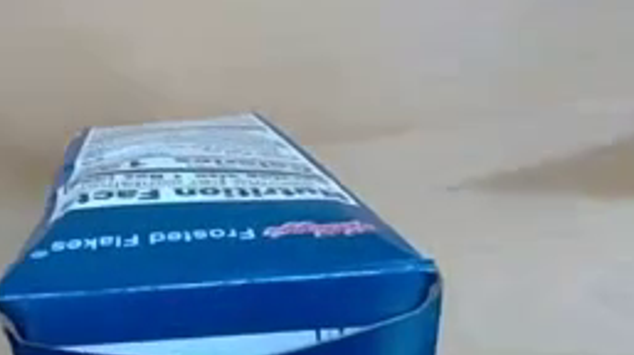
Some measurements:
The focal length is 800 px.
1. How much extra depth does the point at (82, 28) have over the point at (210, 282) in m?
Roughly 0.124 m
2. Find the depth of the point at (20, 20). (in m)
Roughly 0.188 m
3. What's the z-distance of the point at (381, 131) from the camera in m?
Roughly 0.214 m
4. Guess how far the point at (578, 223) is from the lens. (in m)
Roughly 0.229 m
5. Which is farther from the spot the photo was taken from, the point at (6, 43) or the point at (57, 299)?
The point at (6, 43)
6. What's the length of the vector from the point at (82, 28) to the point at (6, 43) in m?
Roughly 0.019 m
